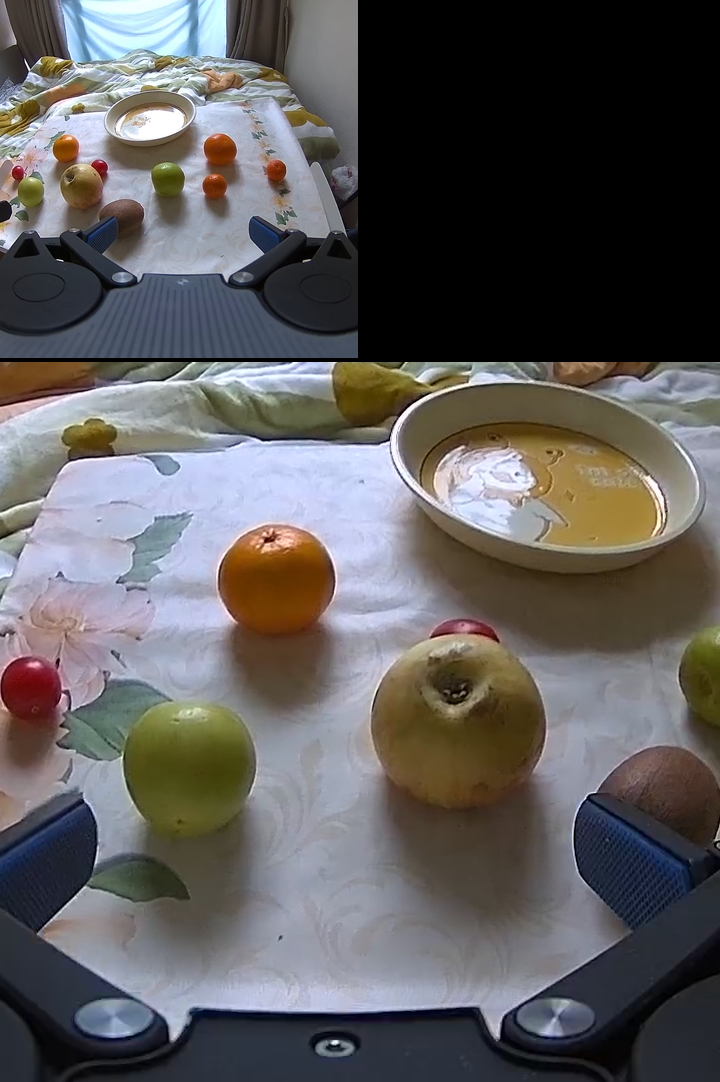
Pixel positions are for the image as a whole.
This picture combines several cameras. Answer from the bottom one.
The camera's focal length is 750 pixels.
[request] the big yellow pomegranate seen at column 457, row 726, width
Options: 18 cm | 7 cm | 11 cm
[reply] 7 cm
